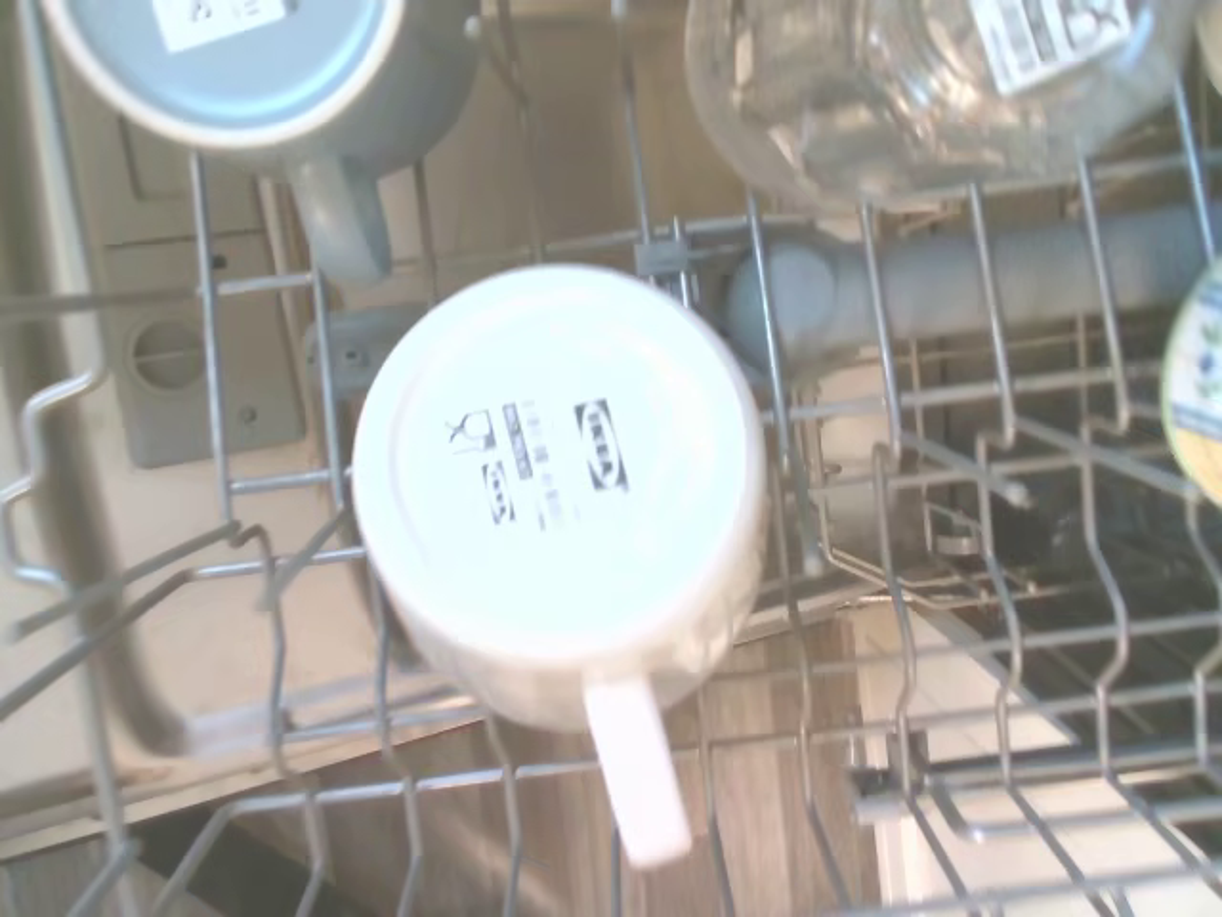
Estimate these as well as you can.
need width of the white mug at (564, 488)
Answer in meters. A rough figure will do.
0.10 meters
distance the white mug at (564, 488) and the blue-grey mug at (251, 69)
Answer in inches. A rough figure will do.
4 inches
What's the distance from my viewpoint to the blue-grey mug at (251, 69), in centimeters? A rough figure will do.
24 centimeters
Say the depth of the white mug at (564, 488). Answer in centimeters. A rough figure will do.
23 centimeters
